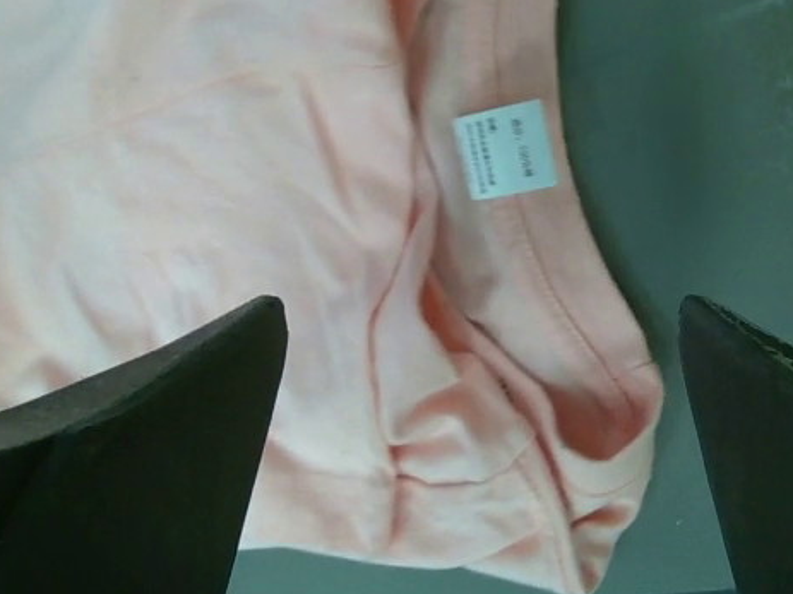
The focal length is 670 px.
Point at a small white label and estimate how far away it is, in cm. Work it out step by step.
Position in the image: (504, 141)
Edges: (497, 109), (514, 195)
Span in the image = √((514 - 497)² + (195 - 109)²) = 88 px
Physical span ≈ 2.4 cm
Distance = focal length · physical span / span in the image = 670 · 2.4 / 88 = 18.3 cm
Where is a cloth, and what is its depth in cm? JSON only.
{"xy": [221, 55], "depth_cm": 21.1}
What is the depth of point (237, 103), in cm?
21.4
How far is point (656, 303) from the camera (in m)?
0.207
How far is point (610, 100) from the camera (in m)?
0.196
